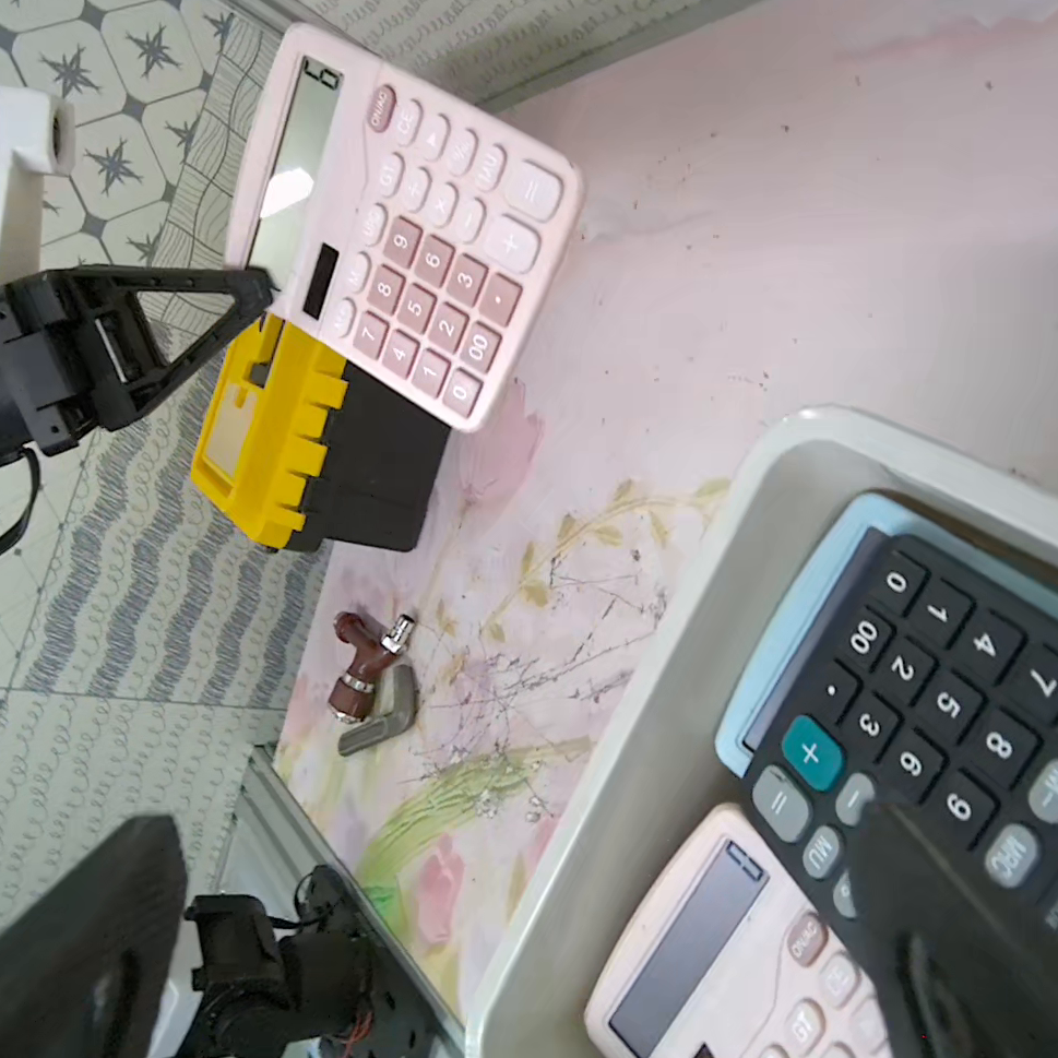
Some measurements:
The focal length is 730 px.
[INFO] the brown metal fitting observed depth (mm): 661
